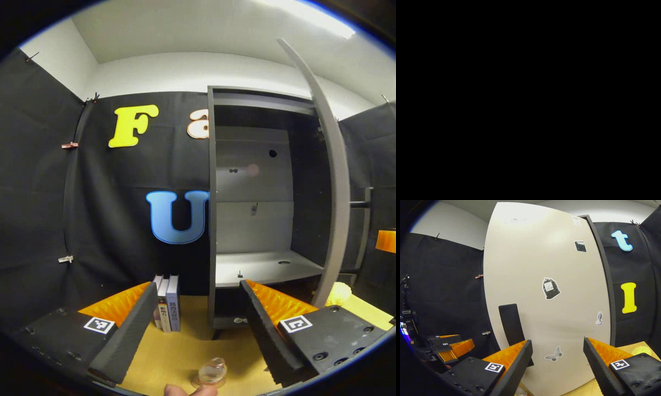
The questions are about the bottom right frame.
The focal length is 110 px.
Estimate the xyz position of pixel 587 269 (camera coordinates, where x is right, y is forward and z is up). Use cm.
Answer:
(15.9, 26.5, 9.1)

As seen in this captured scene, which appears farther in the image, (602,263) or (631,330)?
(631,330)

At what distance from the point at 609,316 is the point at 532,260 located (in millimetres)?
322

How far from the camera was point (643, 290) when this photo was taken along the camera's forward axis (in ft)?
1.869

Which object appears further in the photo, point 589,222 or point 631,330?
point 631,330

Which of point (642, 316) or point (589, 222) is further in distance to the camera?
point (642, 316)

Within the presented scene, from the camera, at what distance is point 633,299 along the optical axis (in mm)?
635

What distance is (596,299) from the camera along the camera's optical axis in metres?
0.272

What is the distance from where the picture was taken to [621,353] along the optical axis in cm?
6.8

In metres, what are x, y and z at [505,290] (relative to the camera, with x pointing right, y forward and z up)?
(-0.046, 0.193, 0.015)

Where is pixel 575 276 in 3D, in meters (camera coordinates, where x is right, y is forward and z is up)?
(0.111, 0.249, 0.061)

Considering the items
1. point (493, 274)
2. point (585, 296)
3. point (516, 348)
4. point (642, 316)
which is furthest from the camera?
point (642, 316)

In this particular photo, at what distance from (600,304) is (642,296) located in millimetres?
835

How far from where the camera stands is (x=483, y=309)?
3.269 feet

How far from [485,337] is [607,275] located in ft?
3.783

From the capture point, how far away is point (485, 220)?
3.984 feet

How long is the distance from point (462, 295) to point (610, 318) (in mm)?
1120

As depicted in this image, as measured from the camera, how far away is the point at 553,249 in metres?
0.229

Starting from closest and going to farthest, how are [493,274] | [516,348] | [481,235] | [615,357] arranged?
[615,357]
[516,348]
[493,274]
[481,235]

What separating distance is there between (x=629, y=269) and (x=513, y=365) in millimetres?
1080

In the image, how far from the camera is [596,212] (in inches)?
27.56

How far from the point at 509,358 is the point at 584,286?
0.832 feet

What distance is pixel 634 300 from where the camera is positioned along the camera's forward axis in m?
0.634
